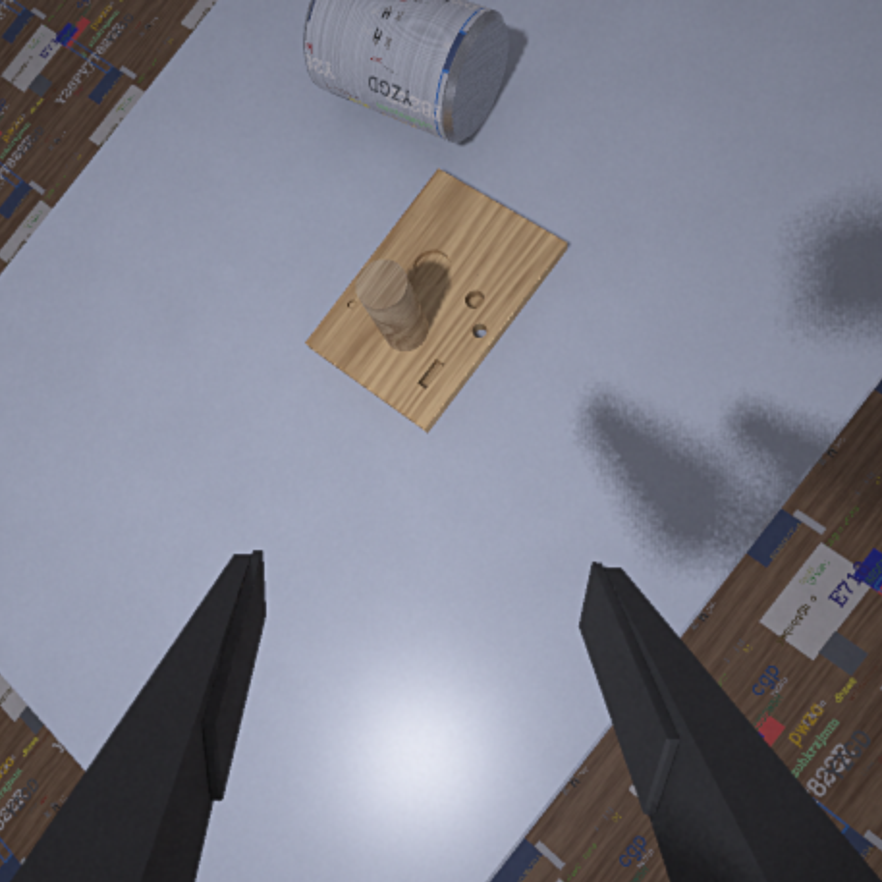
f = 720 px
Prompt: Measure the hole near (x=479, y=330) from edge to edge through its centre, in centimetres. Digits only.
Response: 0.9

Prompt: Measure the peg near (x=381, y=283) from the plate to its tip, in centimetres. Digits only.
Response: 6.7

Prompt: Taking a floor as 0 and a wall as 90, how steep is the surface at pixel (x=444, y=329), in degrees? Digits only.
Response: 0

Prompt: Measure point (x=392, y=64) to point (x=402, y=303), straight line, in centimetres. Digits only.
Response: 15.3

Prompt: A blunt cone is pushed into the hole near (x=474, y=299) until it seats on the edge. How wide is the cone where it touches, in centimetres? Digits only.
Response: 1.2

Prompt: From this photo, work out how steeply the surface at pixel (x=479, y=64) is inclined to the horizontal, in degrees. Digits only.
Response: 90

